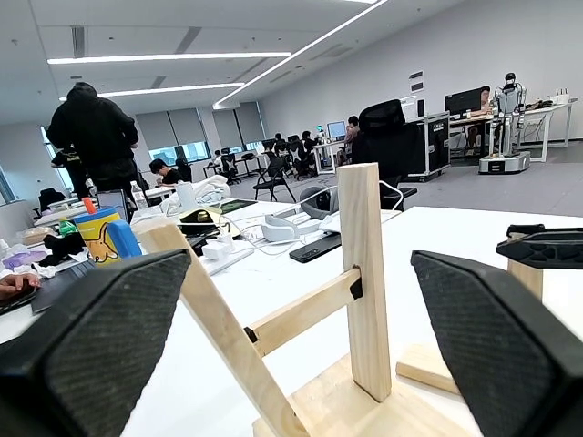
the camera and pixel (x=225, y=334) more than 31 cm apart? no
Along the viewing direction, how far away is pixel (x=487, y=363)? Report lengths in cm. 6.0 cm
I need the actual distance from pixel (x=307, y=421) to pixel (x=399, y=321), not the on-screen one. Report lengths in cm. 19.0 cm
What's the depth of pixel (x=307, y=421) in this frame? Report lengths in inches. 9.9 in
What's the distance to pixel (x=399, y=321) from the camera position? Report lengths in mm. 379 mm
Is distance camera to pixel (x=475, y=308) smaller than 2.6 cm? no
